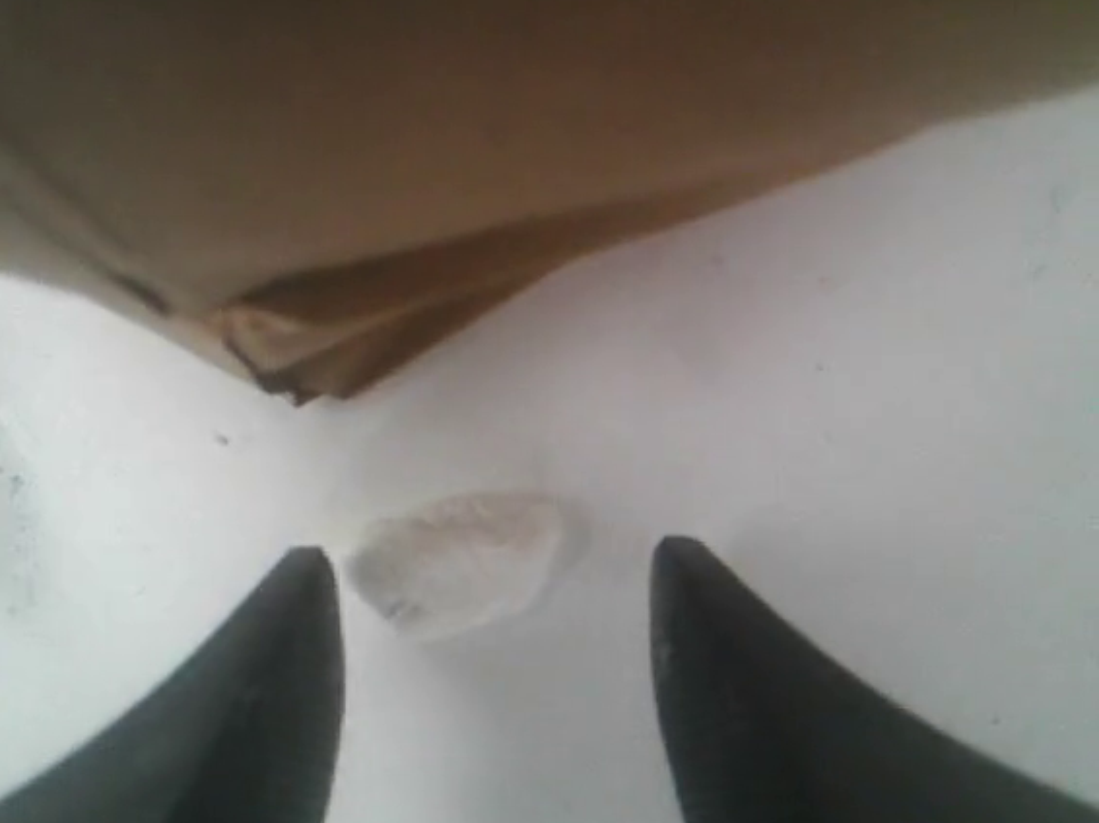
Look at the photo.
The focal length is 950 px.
Could you tell me the width of the white scrap? -> roughly 19 millimetres
What is the maximum extent of the white scrap? -> roughly 34 millimetres
Say the depth of the white scrap. -> roughly 138 millimetres
